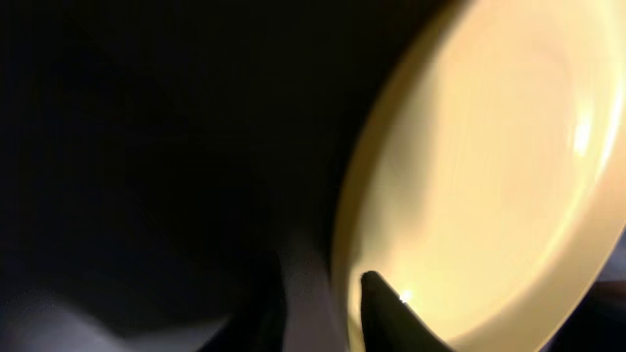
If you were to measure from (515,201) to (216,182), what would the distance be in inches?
5.20

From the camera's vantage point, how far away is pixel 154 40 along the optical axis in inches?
2.29

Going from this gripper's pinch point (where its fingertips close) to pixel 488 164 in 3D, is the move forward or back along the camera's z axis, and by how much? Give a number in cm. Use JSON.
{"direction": "forward", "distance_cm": 2.7}

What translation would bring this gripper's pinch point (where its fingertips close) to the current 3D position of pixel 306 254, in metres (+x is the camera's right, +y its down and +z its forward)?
(-0.002, -0.011, -0.001)

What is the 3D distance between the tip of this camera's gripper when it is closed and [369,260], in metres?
0.024

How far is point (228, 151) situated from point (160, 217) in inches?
0.83

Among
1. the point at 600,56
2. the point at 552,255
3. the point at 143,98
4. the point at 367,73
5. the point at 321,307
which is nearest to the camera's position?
the point at 143,98

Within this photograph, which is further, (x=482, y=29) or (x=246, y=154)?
(x=482, y=29)

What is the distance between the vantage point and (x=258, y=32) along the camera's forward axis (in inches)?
2.62

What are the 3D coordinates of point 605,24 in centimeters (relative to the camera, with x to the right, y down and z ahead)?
(11.6, -6.1, 12.6)

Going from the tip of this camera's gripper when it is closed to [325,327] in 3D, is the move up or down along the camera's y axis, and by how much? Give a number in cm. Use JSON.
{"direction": "down", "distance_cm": 1.8}

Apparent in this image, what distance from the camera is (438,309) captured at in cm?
14.0

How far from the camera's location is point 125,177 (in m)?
0.064

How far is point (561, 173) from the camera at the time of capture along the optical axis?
153 mm

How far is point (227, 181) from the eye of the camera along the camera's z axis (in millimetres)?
75

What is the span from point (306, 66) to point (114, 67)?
0.128 feet

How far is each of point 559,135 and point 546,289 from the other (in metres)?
0.094

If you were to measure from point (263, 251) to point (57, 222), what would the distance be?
0.046 m

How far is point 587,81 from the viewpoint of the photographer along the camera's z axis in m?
0.136

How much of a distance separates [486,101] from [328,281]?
8.2cm

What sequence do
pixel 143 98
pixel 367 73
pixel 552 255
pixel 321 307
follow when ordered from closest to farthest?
1. pixel 143 98
2. pixel 367 73
3. pixel 321 307
4. pixel 552 255

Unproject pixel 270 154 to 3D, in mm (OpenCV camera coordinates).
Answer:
(-11, -5, 78)

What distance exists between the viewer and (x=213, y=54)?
0.064 meters

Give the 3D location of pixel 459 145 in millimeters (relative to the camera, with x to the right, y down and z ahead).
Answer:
(50, -11, 111)

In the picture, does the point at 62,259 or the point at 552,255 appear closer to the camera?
the point at 62,259

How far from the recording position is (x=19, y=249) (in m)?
0.060

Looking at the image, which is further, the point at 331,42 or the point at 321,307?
the point at 321,307
